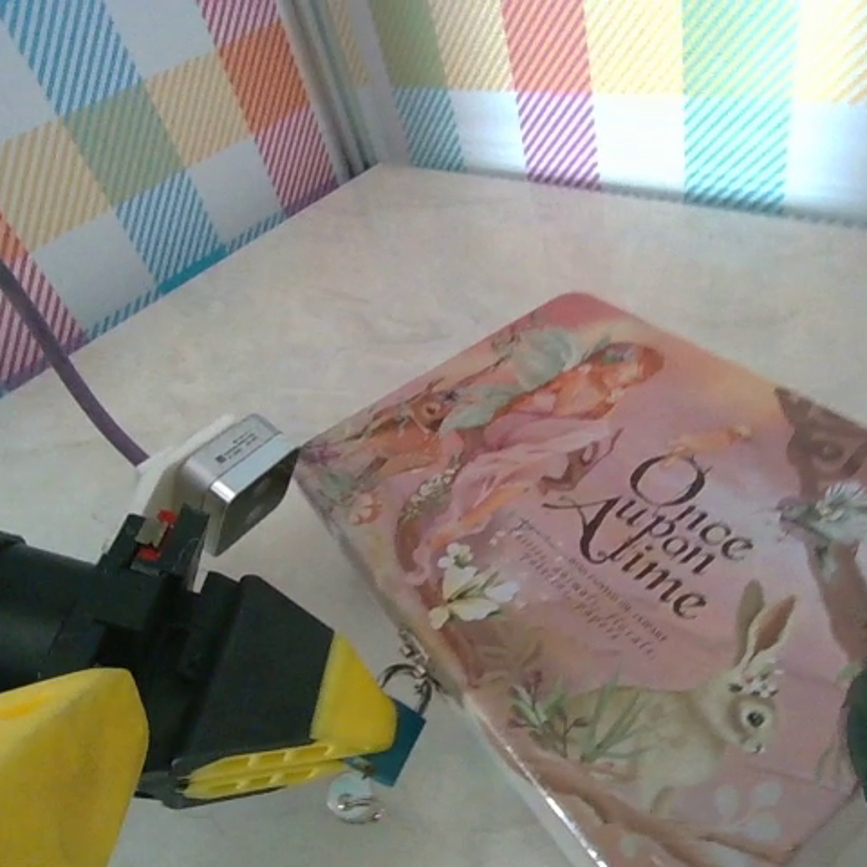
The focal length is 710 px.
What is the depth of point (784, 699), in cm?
20.0
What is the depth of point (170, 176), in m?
0.717
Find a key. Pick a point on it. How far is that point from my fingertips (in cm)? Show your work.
Where the fingertips would meet: at (496, 703), depth ≈ 9.3 cm
Key: at (354, 795), depth ≈ 29.1 cm
Ahead = object depth - fingertip depth = 29.1 - 9.3 = 19.8 cm
Right of the fingertips ≈ -5.5 cm
Down from the fingertips ≈ 11.3 cm
Distance = √(ahead² + right² + down²) = √(19.8² + (-5.5)² + 11.3²) = 23.5 cm
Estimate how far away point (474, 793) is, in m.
0.283
